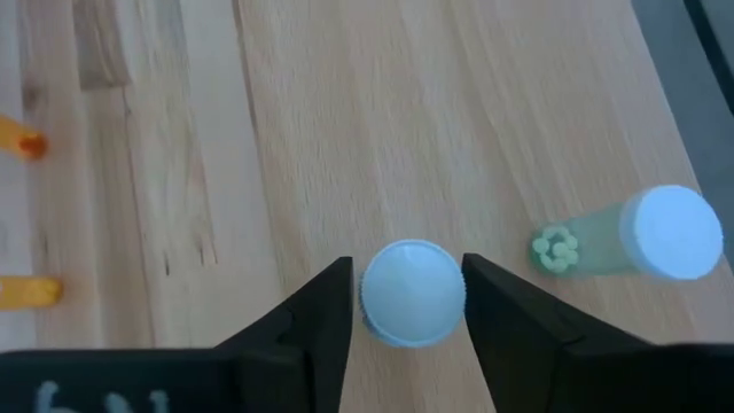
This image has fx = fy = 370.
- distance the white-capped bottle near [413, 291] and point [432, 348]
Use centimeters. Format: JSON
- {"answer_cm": 6.9}
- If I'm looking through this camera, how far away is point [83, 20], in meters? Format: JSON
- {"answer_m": 0.313}
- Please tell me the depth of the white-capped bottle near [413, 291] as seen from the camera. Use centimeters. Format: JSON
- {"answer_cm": 8.9}
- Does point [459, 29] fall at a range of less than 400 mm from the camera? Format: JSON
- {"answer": true}
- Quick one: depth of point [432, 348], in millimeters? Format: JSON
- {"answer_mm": 147}
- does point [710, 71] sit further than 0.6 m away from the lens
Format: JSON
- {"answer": true}
